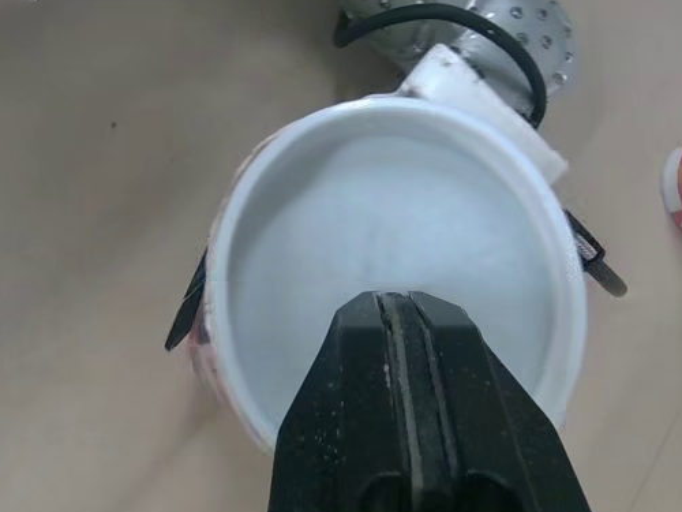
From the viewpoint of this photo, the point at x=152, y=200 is 21.2 cm away.
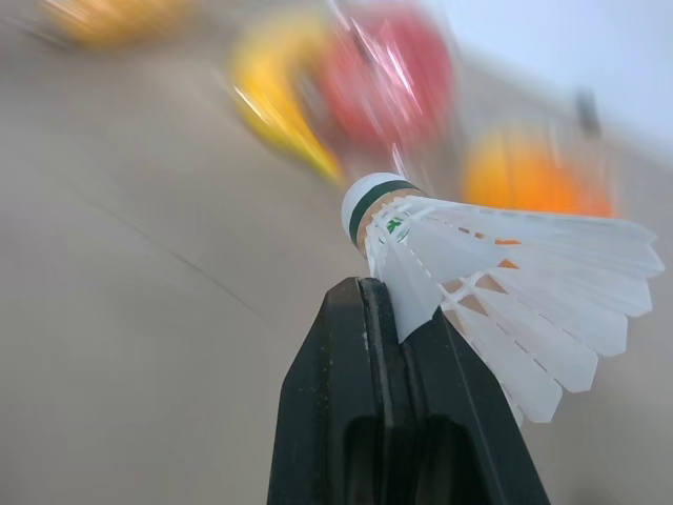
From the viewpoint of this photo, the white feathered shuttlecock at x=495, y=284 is 10.7 cm away.
